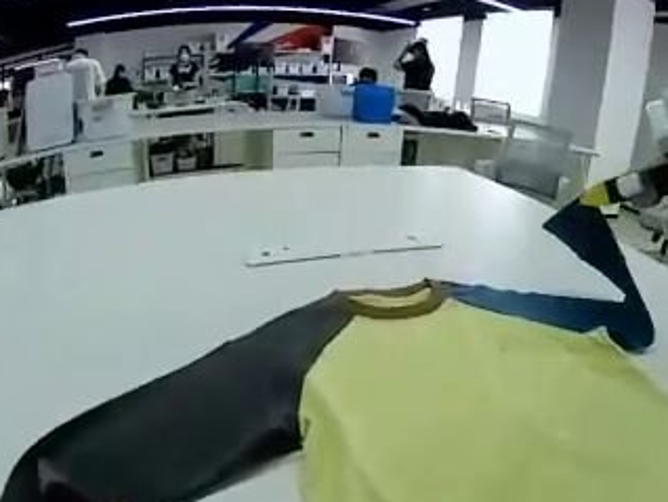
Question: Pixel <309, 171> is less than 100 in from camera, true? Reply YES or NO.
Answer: YES

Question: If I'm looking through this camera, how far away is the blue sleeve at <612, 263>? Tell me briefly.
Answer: The range from the camera to the blue sleeve at <612, 263> is 17.4 in.

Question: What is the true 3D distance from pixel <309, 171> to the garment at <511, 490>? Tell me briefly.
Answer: The vector from pixel <309, 171> to the garment at <511, 490> has a length of 37.7 in.

